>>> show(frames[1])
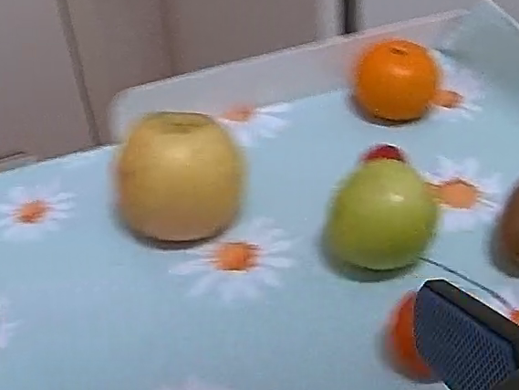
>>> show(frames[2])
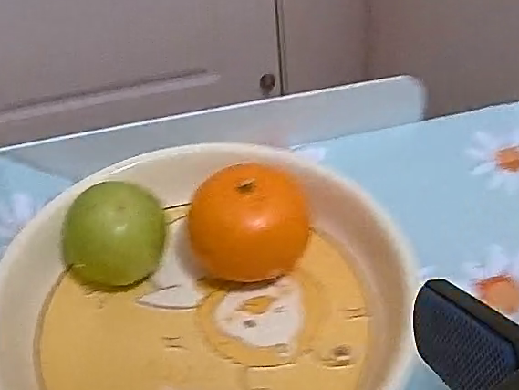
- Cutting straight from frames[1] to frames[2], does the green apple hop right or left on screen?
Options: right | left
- left
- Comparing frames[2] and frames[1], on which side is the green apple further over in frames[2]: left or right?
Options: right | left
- left
